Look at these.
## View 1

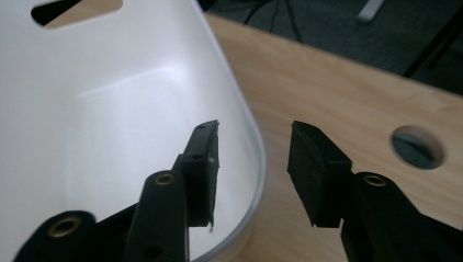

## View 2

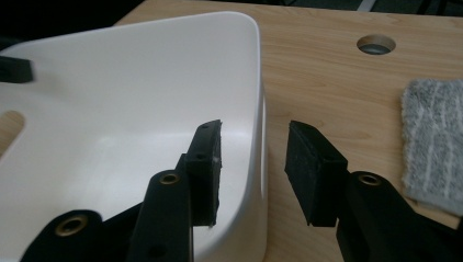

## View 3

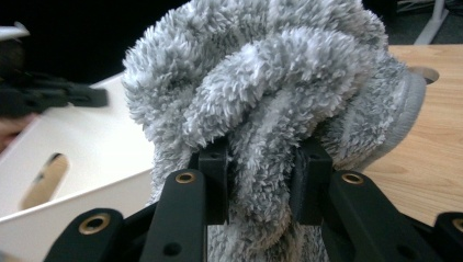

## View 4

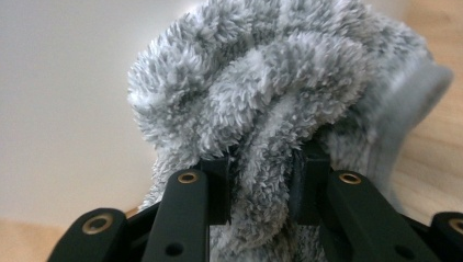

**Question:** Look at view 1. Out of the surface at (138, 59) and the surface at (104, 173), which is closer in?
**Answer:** The surface at (104, 173).

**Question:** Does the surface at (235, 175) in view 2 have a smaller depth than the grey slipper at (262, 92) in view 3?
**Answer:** No.

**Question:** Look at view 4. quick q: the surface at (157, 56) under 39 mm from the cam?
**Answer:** No.

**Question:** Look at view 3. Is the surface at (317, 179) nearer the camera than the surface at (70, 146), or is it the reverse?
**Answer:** The surface at (317, 179).

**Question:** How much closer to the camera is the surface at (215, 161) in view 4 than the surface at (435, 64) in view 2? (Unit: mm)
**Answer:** 222 mm.

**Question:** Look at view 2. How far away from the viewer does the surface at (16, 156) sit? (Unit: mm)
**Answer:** Approximately 242 mm.

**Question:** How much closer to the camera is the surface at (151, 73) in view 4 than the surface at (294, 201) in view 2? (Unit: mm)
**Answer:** 158 mm.

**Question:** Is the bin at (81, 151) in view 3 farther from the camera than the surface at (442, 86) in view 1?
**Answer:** No.

